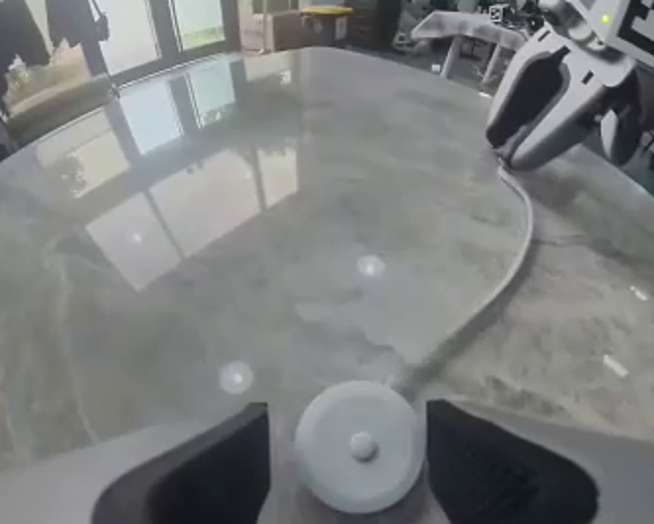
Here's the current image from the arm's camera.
The camera depth at pixel 592,330 is 5.4 inches.
When pixel 177,65 and pixel 588,409 are compared by distance to the camera, the closer is pixel 588,409.
The camera is separated from pixel 456,128 by 11.5 inches.
From the viewpoint of this photo, pixel 124,267 is 6.3 inches away.
The range from the camera to pixel 317,0 is 123.0 inches.
Pixel 598,360 appears at a camera distance of 5.0 inches.
The segment joining pixel 317,0 and pixel 592,330 has a length of 180.1 inches.
From pixel 588,409 to pixel 456,128 it is 11.4 inches.
